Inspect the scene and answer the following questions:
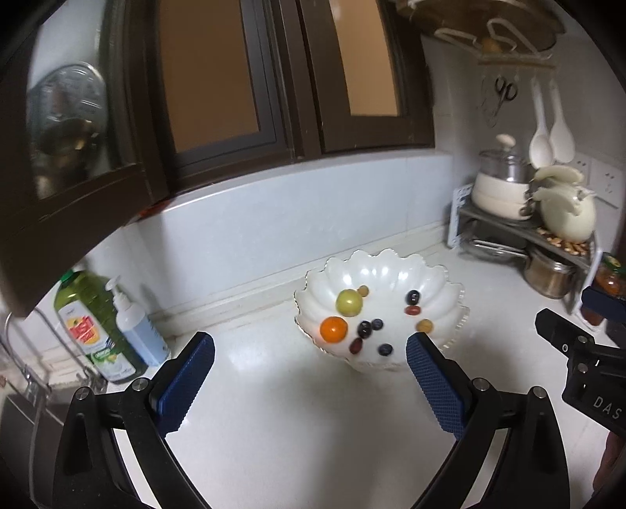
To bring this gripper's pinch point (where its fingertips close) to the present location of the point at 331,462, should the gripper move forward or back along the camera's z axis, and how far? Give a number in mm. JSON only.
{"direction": "forward", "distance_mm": 85}

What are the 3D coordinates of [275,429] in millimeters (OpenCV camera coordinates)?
(-46, 215, 263)

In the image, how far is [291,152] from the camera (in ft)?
1.624

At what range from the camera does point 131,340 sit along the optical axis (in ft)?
1.026

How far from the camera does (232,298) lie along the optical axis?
458mm

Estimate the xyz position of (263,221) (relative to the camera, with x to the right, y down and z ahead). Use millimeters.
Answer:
(-85, -81, 422)

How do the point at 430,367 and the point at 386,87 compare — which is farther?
the point at 386,87

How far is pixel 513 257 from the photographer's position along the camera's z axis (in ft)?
1.621

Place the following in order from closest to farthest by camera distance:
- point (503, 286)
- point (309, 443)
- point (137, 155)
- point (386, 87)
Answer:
point (309, 443) → point (137, 155) → point (503, 286) → point (386, 87)

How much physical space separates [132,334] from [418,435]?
1.468ft

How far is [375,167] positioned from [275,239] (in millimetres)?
251

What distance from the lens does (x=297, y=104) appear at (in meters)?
0.402

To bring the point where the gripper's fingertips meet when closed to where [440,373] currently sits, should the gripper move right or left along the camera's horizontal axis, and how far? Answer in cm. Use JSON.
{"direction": "right", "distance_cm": 4.9}

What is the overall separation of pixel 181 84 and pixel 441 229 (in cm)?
74.9

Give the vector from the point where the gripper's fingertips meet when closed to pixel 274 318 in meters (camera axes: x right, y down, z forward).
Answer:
(-0.069, 0.066, 0.326)

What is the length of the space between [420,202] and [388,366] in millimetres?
432

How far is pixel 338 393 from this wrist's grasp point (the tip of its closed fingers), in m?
0.227

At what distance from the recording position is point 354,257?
0.486 meters

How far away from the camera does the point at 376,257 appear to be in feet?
1.581

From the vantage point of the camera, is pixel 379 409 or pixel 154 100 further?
pixel 154 100

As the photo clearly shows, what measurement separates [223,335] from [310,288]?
0.193 metres

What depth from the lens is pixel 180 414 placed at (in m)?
0.068

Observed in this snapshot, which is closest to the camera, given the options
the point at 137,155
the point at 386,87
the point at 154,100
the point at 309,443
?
the point at 309,443

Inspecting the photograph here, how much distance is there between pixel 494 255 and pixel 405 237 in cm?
27.3

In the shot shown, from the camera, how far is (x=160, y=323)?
41.6 cm

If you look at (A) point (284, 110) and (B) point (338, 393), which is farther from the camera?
(A) point (284, 110)

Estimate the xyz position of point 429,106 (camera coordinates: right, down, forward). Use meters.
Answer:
(0.326, -0.436, 0.493)
